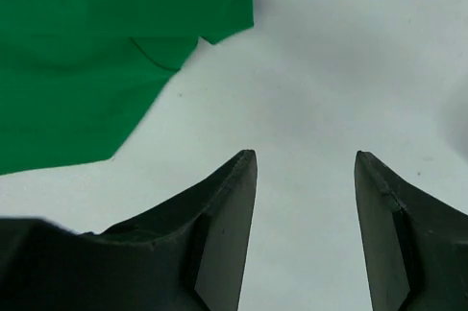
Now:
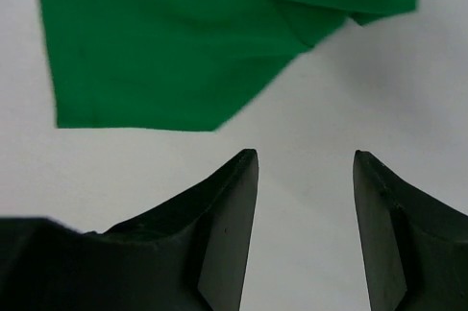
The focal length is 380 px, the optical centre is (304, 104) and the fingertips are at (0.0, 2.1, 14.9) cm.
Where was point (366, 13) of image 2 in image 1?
[211, 36]
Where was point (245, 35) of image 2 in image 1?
[114, 70]
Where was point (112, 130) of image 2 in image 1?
[12, 175]
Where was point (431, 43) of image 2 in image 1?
[286, 46]
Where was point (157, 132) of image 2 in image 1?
[55, 170]
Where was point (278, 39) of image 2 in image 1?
[143, 69]
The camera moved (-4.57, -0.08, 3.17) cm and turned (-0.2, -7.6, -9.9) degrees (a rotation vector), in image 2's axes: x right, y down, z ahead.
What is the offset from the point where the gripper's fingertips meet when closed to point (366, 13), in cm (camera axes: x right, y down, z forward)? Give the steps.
In image 1: (211, 36)
Lens distortion: small
Corrected for the turn = (211, 36) rotated by (0.2, 7.6, 9.9) degrees = (276, 26)
Shift in x = 276 − 366 = -90 px
Pixels from centre = 276 − 304 = -28 px
Depth = (focal length × move right − pixels from centre × move ahead) / shift = (380 × (-4.57) − (-28) × 3.17) / (-90) = (-1736.6 − (-88.76)) / (-90) = -1647.84 / (-90) = 18.3 cm
Right of the camera = (x − centre x) × depth / focal length = (366 − 304) × 18.3 / 380 = 3.0 cm
Down from the camera = (y − centre y) × depth / focal length = (13 − 104) × 18.3 / 380 = -4.4 cm
From the fingertips = (right, down, depth) − fingertips = (3.0, -4.4, 18.3) − (0.0, 2.1, 14.9) = (3.0, -6.5, 3.4) cm
Is that point where the fingertips would close? no
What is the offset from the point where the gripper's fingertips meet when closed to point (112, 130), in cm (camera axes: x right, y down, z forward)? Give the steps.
In image 1: (12, 175)
Lens distortion: too large to triangulate
Depth by eye ≈ 24.4 cm
Right of the camera = (x − centre x) × depth / focal length = (112 − 304) × 24.4 / 380 = -12.3 cm
Down from the camera = (y − centre y) × depth / focal length = (130 − 104) × 24.4 / 380 = 1.7 cm
From the fingertips = (right, down, depth) − fingertips = (-12.3, 1.7, 24.4) − (0.0, 2.1, 14.9) = (-12.3, -0.4, 9.5) cm
Is that point where the fingertips would close? no
